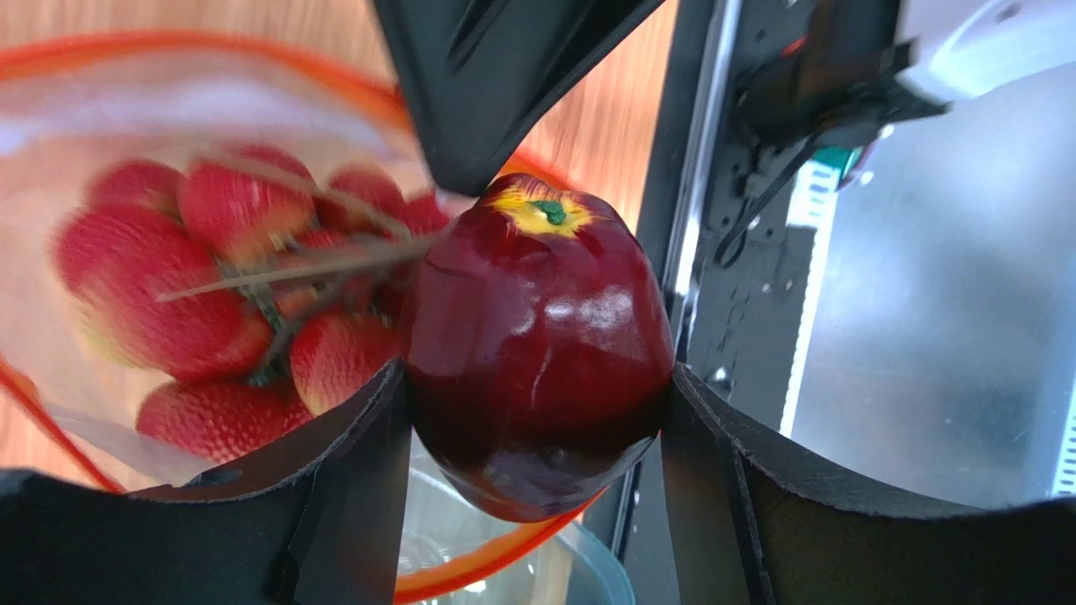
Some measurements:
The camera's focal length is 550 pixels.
1. 4 in of clearance, enough for the glossy dark red apple at (537, 360)? Format: JSON
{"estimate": true}
2. How far is the glossy dark red apple at (537, 360) from where the picture was taken, in inches? Format: JSON
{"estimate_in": 4.4}
